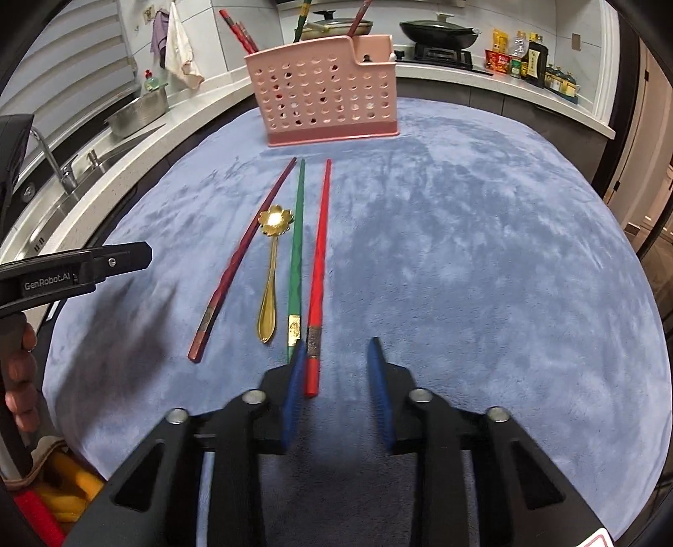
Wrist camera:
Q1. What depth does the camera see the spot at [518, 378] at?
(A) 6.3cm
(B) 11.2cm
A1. (B)

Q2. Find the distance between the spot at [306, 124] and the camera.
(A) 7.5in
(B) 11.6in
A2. (B)

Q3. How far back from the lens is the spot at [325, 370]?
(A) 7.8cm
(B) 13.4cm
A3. (B)

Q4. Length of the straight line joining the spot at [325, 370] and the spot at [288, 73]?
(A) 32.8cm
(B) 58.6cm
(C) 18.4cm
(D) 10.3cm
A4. (A)

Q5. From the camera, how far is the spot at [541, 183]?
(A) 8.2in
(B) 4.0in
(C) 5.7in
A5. (A)

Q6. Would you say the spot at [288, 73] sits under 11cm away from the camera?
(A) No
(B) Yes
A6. (A)

